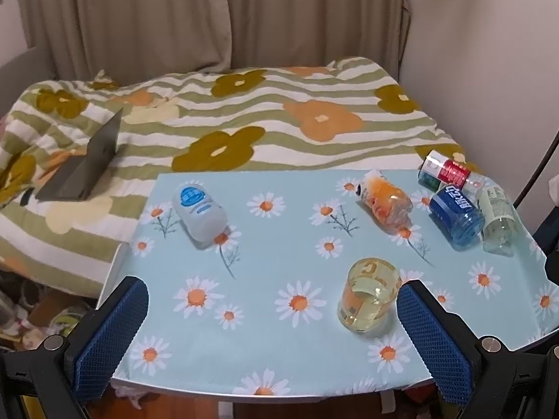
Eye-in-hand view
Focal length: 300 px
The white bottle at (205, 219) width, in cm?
5.5
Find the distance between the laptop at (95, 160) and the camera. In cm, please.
79.2
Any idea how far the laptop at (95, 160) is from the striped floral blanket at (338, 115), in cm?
87.3
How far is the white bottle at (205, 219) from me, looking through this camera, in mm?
407
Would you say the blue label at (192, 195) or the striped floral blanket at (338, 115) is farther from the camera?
striped floral blanket
